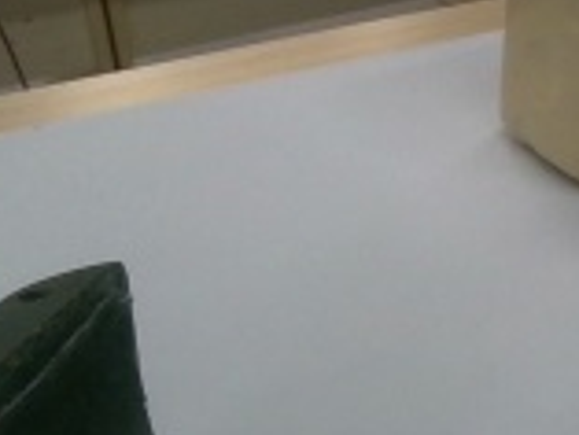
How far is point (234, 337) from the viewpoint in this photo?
0.273 meters

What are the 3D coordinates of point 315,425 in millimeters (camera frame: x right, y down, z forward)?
(8, 62, 238)

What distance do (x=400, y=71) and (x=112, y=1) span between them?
3.901 ft

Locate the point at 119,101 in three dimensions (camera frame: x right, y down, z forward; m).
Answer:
(-0.093, -0.066, 0.481)

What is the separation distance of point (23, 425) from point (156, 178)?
292 mm

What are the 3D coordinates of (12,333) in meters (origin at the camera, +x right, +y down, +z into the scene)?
(-0.025, 0.011, 0.081)

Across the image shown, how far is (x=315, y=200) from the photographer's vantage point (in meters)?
0.340

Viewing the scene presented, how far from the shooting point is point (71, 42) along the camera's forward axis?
1522mm

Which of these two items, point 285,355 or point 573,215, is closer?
point 285,355

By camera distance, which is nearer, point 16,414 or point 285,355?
point 16,414

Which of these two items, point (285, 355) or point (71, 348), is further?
point (285, 355)

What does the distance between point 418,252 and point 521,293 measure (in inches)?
1.73

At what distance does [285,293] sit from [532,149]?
14.7 centimetres

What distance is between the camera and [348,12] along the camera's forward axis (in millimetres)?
1745

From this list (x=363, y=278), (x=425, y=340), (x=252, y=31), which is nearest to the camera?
(x=425, y=340)

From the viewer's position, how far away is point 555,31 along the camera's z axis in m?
0.311

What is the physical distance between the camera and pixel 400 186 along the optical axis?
0.345 m

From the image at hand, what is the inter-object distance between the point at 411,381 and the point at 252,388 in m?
0.049

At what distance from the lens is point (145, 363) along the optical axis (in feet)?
0.877

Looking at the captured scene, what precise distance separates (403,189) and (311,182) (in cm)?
4.0

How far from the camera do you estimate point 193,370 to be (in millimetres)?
262

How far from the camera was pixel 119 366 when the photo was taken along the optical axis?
9.2cm

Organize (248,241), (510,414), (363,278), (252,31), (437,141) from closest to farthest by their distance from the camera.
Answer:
(510,414), (363,278), (248,241), (437,141), (252,31)
